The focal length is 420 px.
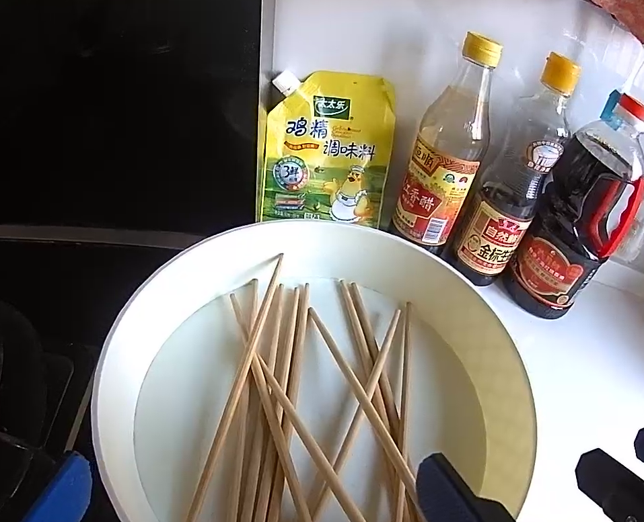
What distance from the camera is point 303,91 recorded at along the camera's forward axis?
0.378m

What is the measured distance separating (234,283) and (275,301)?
38 millimetres

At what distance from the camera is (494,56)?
29.1 centimetres

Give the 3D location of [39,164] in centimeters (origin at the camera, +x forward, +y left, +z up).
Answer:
(34.1, 27.7, 11.3)

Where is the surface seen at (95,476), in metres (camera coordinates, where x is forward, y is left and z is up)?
(0.229, 0.158, -0.149)

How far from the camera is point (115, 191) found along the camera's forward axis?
0.368m

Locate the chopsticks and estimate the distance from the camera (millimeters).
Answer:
(310, 428), 266 millimeters

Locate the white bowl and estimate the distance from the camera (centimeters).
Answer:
[120,321], 23.8 centimeters

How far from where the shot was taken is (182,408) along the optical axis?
0.854 ft

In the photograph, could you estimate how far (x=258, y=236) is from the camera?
0.325m

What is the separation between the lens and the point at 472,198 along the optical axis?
1.311 feet

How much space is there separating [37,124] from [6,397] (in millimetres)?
255

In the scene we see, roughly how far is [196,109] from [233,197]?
0.306 feet

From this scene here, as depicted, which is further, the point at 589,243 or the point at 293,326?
the point at 589,243

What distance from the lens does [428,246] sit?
0.416 meters

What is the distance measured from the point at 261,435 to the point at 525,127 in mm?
332

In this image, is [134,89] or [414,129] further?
[414,129]

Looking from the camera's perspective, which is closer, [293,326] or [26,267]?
[293,326]

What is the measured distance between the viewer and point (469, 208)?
0.407 m
